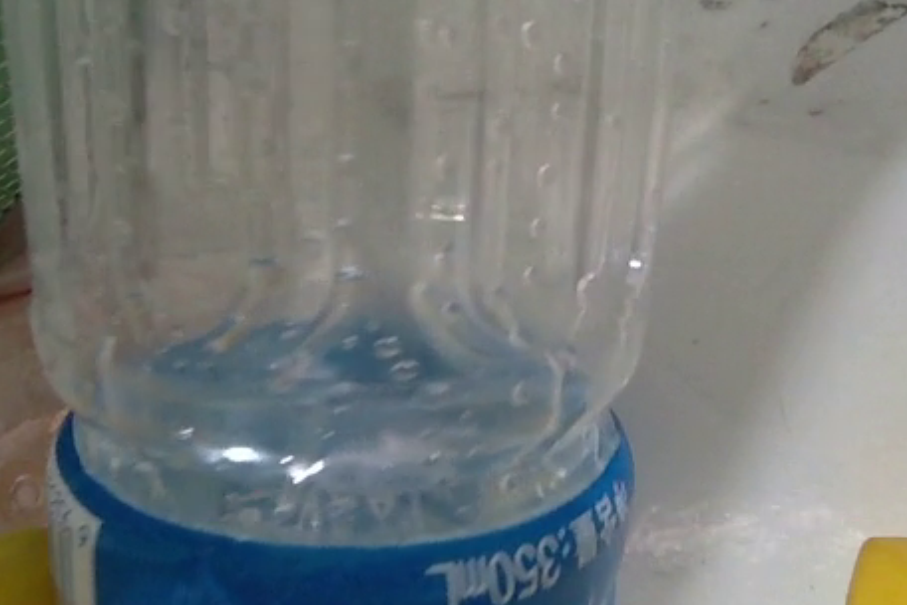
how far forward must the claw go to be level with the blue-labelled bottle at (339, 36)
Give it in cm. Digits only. 4.8
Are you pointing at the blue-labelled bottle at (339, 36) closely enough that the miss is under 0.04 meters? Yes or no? No
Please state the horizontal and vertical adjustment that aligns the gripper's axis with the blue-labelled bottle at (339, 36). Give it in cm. left: 1.9, up: 5.5
